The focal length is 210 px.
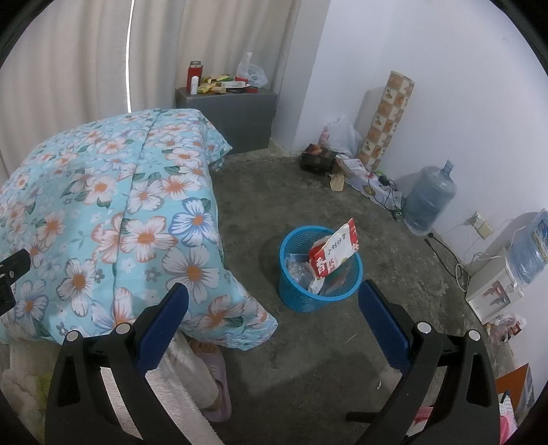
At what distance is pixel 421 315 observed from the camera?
727 mm

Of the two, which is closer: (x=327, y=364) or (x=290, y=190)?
(x=327, y=364)

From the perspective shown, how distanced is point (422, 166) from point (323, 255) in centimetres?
114.9

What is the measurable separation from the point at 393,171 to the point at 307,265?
1.18m

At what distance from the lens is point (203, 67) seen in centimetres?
102.0

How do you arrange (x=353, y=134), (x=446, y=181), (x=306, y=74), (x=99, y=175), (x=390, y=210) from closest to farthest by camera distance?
1. (x=99, y=175)
2. (x=446, y=181)
3. (x=306, y=74)
4. (x=390, y=210)
5. (x=353, y=134)

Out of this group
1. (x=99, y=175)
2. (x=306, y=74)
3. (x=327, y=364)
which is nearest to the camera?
(x=99, y=175)

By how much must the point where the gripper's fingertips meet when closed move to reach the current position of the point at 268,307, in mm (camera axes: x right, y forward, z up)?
(-15, 557, -240)

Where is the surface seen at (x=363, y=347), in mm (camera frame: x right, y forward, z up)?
(332, 621, -439)

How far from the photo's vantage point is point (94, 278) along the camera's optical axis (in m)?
0.16

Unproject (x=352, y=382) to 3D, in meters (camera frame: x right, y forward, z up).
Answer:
(0.272, 0.531, -0.525)

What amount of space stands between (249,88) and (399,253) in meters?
1.25

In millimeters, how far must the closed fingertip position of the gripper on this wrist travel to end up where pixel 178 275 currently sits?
122

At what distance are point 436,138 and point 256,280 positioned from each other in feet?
4.42

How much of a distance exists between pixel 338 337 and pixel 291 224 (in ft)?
1.76

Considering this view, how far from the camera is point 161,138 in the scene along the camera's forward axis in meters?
0.38

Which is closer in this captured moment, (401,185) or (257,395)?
(257,395)

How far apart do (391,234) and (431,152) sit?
2.075 feet

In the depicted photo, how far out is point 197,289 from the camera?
19.9 cm

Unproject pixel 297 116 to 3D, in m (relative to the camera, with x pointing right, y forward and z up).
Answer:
(0.164, 1.227, 0.712)

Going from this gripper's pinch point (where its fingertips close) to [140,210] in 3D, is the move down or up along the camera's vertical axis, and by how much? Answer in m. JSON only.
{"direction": "up", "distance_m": 0.058}

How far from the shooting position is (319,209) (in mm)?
1074

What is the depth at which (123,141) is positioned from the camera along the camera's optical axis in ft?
1.12

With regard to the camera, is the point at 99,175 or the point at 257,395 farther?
the point at 257,395

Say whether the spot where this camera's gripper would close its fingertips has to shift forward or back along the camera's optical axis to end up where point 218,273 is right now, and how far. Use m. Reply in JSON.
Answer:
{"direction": "forward", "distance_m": 0.096}

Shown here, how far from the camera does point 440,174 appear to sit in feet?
2.94

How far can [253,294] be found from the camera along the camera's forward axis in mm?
709
